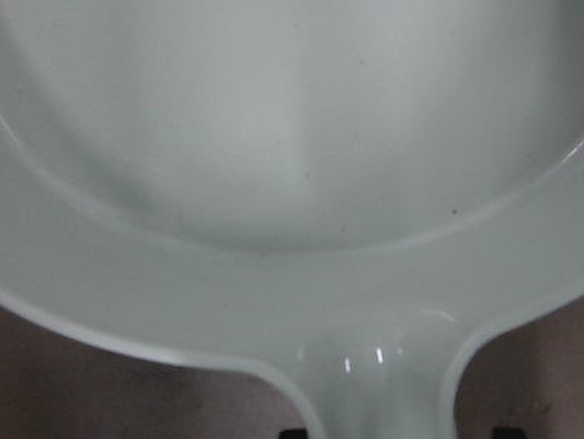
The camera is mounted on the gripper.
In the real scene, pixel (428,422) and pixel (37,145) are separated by 13.3 cm, point to point.
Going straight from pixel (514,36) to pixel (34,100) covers 13.7 cm.
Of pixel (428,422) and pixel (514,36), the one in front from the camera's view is pixel (428,422).
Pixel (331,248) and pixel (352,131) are 3.4 cm apart.
